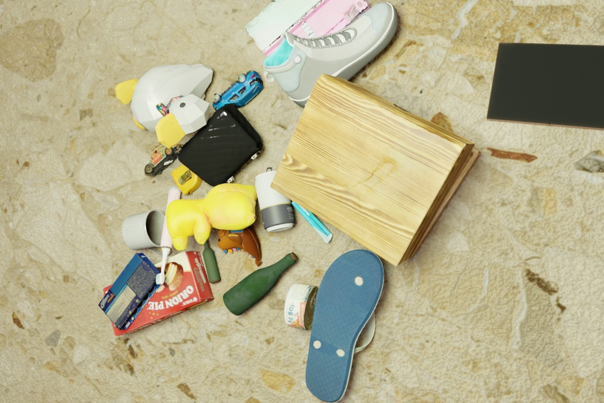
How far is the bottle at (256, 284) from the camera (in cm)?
106.4
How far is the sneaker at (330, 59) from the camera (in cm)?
98.9
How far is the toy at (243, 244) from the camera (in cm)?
110.2
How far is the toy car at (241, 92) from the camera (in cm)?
112.0
